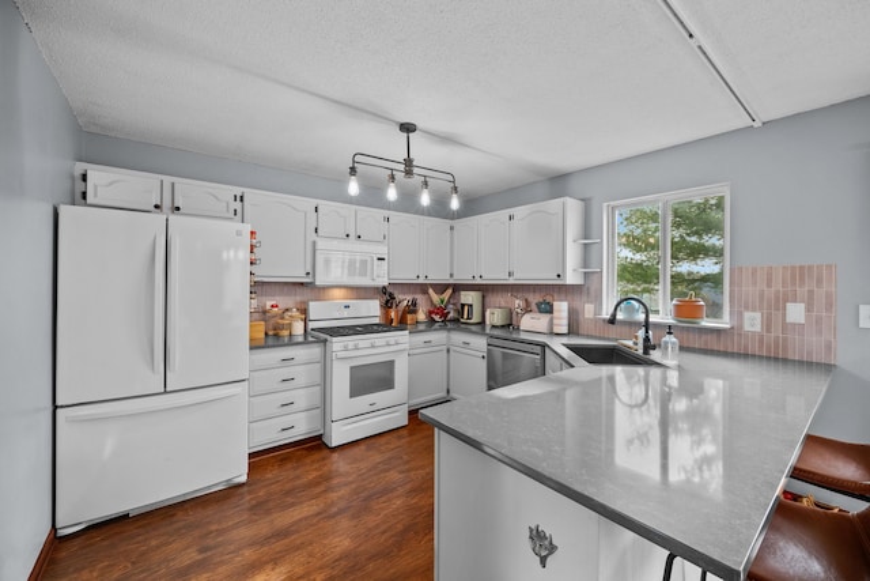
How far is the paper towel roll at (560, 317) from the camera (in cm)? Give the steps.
Edges: (561, 300), (560, 334)
Actual span ≈ 31.6 cm
Apparent span = √((561 - 560)² + (334 - 300)²) = 34 px
Focal length ≈ 370 px
Depth = focal length · actual span / apparent span = 370 · 31.6 / 34 = 343.9 cm
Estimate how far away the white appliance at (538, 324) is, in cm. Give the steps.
Edges: (520, 321), (552, 324)
Actual span ≈ 31.4 cm
Apparent span = √((552 - 520)² + (324 - 321)²) = 32 px
Depth = focal length · actual span / apparent span = 370 · 31.4 / 32 = 363.1 cm
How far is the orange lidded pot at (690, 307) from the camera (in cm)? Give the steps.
Edges: (671, 307), (705, 307)
Actual span ≈ 23.9 cm
Apparent span = 705 - 671 = 34 px
Depth = focal length · actual span / apparent span = 370 · 23.9 / 34 = 260.1 cm
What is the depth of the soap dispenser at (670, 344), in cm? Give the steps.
Edges: (670, 325), (670, 361)
Actual span ≈ 22.5 cm
Apparent span = 361 - 325 = 36 px
Depth = focal length · actual span / apparent span = 370 · 22.5 / 36 = 231.2 cm
